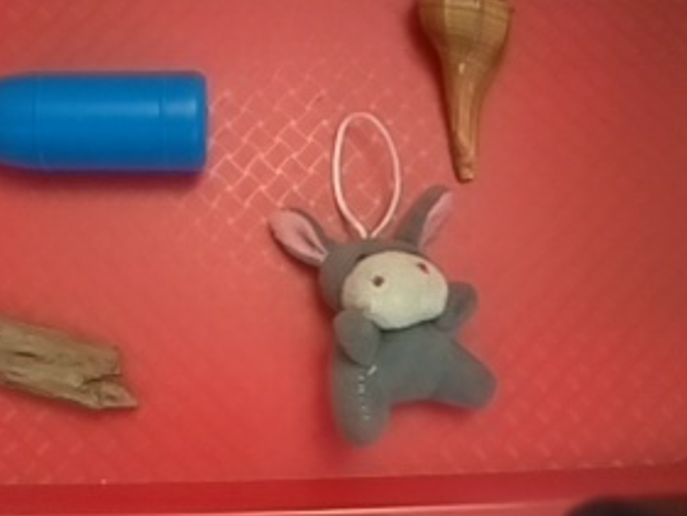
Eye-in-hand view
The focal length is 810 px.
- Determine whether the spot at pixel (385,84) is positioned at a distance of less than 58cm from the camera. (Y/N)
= Y
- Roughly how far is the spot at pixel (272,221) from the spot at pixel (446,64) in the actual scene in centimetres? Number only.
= 8.2
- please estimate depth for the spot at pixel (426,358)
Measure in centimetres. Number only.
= 25.5
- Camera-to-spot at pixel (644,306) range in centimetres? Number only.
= 29.8
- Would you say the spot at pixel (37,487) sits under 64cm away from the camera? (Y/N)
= Y
